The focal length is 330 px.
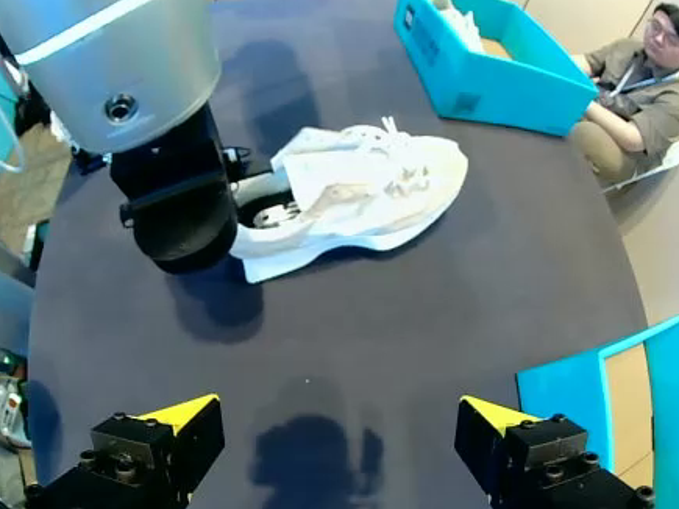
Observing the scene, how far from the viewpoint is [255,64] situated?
534mm

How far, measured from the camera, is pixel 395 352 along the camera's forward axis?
0.339 m

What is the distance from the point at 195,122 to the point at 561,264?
0.480m

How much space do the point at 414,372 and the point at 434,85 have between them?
458mm

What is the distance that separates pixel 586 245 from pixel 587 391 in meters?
0.310

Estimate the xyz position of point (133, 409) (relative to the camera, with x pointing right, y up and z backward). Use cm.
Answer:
(-23.2, -16.8, -28.4)

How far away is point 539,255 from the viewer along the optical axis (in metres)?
0.407

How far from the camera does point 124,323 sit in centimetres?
32.4

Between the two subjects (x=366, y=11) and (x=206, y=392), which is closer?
(x=206, y=392)

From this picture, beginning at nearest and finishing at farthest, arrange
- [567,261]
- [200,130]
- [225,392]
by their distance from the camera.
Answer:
[200,130], [225,392], [567,261]

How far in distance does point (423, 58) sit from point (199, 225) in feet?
1.748

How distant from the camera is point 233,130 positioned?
1.492 feet

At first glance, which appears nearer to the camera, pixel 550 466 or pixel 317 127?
pixel 550 466

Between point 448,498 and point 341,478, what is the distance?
125 millimetres

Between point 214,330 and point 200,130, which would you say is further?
point 214,330

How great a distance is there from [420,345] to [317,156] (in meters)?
0.225

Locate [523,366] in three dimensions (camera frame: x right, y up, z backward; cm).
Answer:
(22.6, -13.2, -34.0)

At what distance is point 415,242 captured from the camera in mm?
396

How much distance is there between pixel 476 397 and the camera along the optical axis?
1.055 feet

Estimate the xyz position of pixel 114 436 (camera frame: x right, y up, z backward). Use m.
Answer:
(-0.058, -0.045, -0.060)

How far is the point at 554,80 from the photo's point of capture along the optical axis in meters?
0.402

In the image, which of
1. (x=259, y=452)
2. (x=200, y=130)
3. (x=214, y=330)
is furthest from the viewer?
(x=214, y=330)

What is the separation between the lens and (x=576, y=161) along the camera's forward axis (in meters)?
0.511
